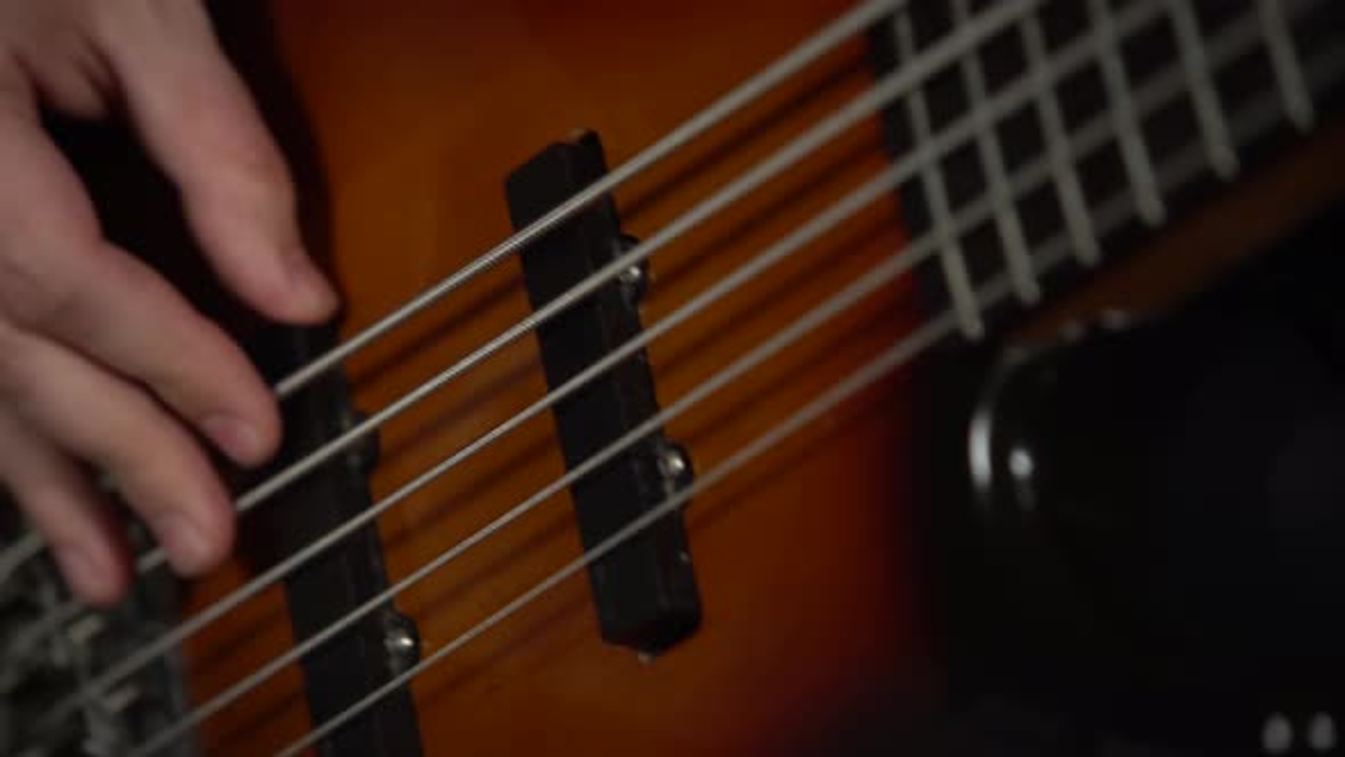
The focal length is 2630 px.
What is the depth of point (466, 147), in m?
0.530
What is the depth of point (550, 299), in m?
0.510
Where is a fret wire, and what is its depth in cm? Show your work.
Location: (940, 201)
Edge pixels: (897, 17), (972, 338)
Apparent size = sqrt((972 - 897)^2 + (338 - 17)^2) = 330 px
Real size ≈ 6.5 cm
Distance = focal length * real size / apparent size = 2630 * 6.5 / 330 = 51.8 cm
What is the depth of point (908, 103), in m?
0.520
